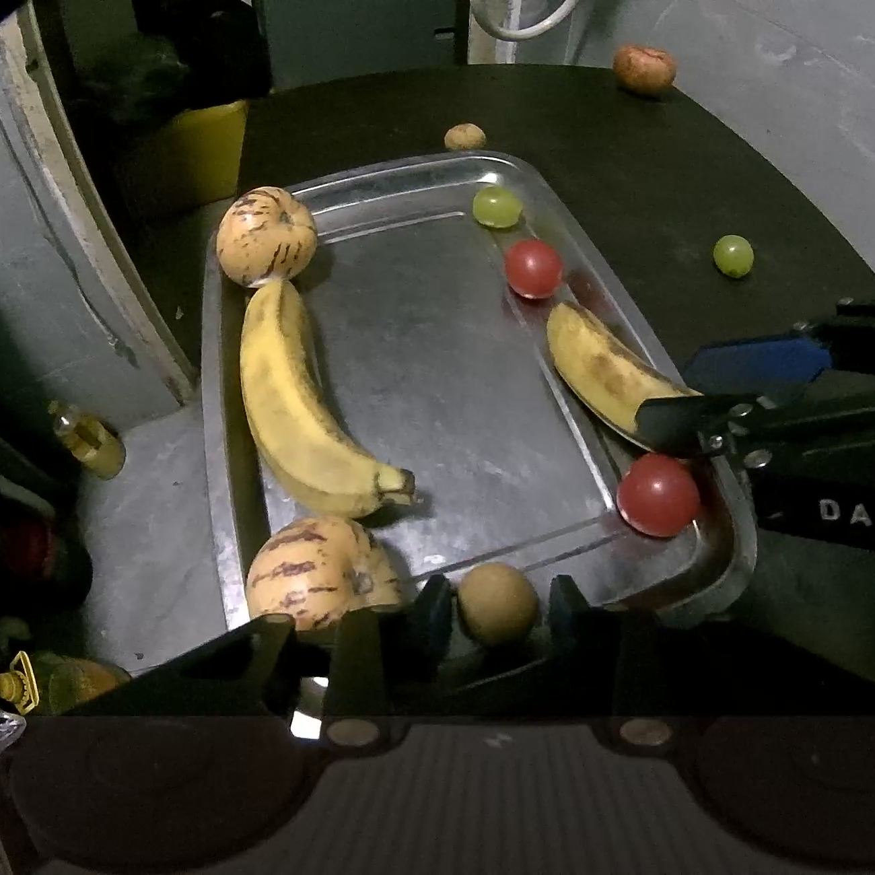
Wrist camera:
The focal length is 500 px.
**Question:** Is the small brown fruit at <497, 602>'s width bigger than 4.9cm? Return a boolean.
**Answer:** false

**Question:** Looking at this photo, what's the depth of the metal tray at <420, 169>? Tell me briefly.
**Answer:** Looks like 28cm.

